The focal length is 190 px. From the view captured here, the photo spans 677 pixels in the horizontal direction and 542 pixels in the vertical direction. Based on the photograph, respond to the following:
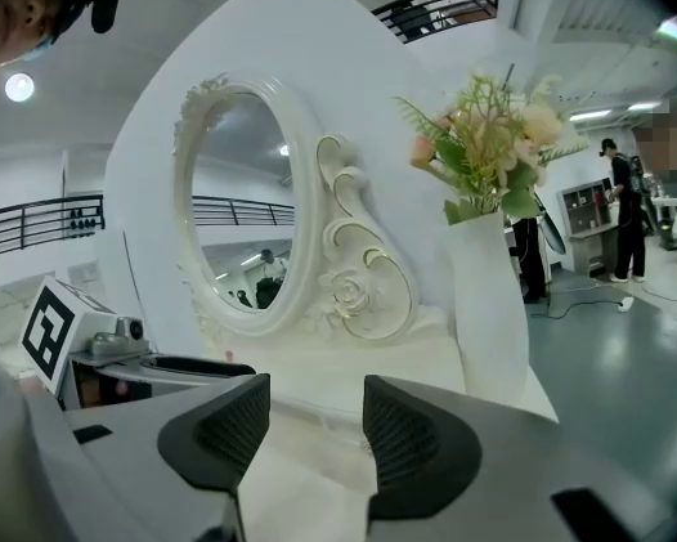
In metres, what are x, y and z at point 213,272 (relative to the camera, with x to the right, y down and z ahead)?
(-0.376, 0.001, 0.515)

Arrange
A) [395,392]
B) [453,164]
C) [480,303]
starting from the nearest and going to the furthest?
1. [395,392]
2. [453,164]
3. [480,303]

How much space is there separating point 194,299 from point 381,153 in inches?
24.20

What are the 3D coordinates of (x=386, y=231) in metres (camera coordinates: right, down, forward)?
(0.074, -0.061, 0.294)

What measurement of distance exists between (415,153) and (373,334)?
0.25 metres

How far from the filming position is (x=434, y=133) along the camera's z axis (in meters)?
0.15

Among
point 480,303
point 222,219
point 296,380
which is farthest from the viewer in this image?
point 222,219

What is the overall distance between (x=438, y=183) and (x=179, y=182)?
2.253 feet

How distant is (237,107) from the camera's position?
0.35m

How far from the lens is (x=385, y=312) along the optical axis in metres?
0.28

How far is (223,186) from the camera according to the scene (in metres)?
0.44

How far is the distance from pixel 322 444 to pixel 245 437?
23.4 centimetres

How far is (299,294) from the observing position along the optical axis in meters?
0.32

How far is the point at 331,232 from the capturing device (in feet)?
0.92

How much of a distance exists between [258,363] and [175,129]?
2.293 feet

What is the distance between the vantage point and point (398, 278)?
0.840ft

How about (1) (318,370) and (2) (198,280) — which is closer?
(1) (318,370)

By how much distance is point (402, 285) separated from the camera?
0.26m

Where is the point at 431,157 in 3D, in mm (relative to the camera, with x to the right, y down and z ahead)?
(101, -121, 184)

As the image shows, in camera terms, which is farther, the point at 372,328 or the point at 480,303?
the point at 372,328

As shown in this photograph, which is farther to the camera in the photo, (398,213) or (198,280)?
(198,280)

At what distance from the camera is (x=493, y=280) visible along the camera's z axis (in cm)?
17.9

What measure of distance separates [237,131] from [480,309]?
585 mm
